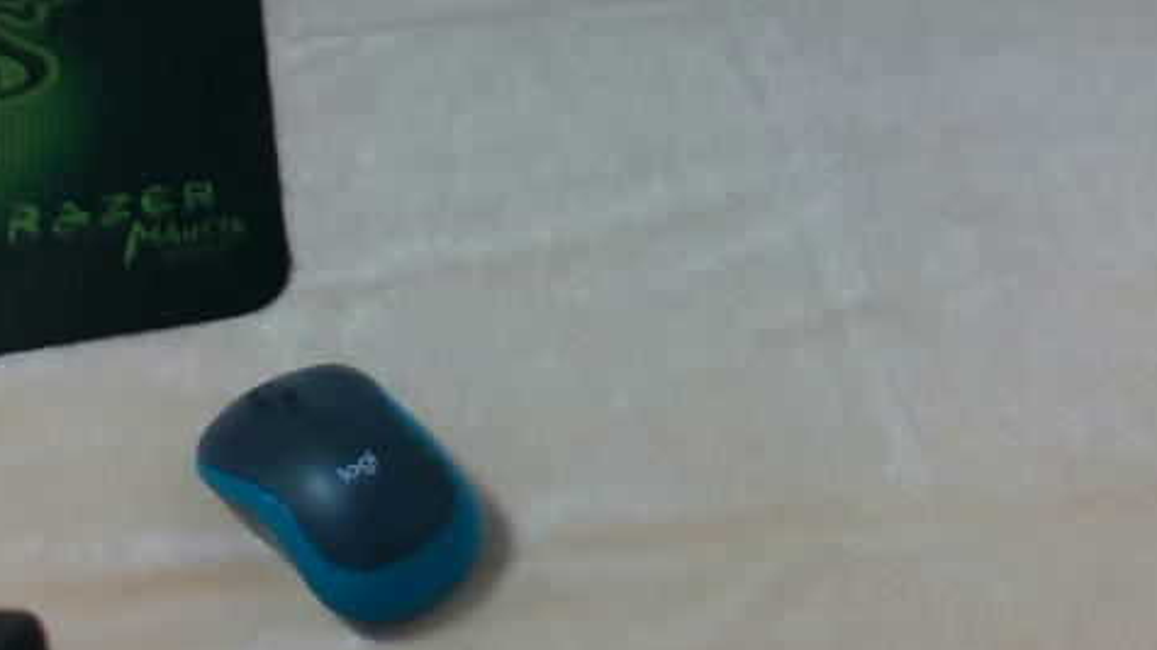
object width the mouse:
51 millimetres.
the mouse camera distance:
403 millimetres.
